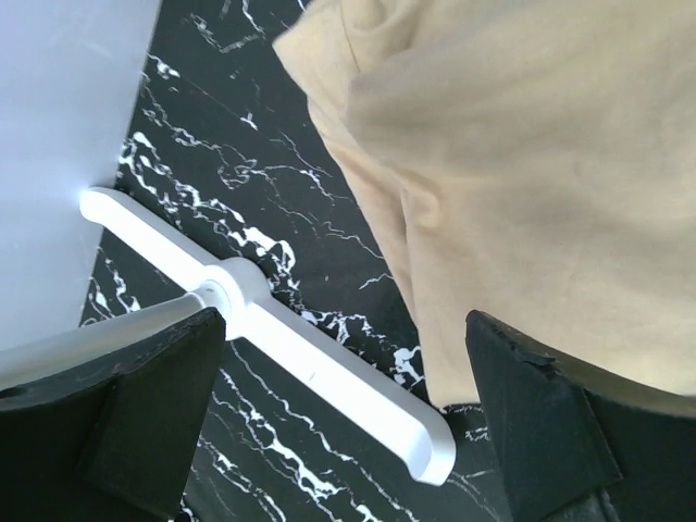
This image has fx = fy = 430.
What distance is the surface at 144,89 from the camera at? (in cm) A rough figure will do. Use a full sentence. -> The surface at 144,89 is at a depth of 36 centimetres.
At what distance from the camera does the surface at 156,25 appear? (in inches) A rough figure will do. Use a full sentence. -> The surface at 156,25 lies at roughly 13 inches from the camera.
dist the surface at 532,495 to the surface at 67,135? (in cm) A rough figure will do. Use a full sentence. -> Between the surface at 532,495 and the surface at 67,135, the distance is 40 centimetres.
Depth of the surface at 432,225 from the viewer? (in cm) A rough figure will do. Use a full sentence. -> The distance between the lens and the surface at 432,225 is 21 centimetres.
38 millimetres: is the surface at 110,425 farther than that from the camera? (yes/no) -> yes
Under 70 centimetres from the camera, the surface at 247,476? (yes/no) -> yes
